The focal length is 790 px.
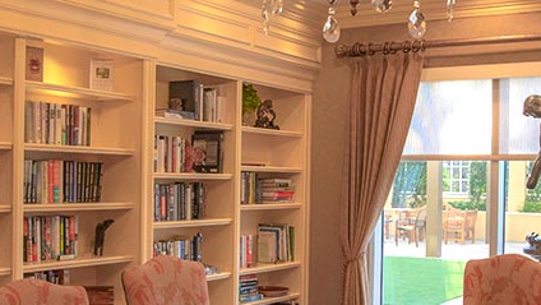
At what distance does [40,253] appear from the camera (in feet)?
13.0

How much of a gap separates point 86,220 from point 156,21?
1158mm

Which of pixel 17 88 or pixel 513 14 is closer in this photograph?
pixel 17 88

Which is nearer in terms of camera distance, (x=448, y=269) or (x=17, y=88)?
(x=17, y=88)

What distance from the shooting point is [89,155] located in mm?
4415

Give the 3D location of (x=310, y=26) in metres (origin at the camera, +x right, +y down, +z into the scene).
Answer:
(0.30, -0.93, 5.86)

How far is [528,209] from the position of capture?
212 inches

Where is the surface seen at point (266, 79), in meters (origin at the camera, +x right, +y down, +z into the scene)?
(-0.03, -0.50, 5.53)

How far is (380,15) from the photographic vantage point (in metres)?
5.76

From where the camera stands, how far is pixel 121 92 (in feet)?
14.2

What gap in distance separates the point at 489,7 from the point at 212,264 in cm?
255

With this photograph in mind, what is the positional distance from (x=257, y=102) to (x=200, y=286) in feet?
7.66

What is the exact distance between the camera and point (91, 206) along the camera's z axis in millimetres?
4067

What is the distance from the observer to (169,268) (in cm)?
335

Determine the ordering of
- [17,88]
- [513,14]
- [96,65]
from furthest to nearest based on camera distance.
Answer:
[513,14], [96,65], [17,88]

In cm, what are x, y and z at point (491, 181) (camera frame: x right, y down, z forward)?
(154, 20, 546)

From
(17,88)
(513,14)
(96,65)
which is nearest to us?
(17,88)

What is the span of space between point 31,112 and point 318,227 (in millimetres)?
2719

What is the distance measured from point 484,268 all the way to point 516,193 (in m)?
1.66

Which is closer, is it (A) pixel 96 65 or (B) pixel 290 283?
(A) pixel 96 65

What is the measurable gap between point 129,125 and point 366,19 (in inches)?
89.2

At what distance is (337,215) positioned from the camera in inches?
234

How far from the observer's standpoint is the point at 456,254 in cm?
564
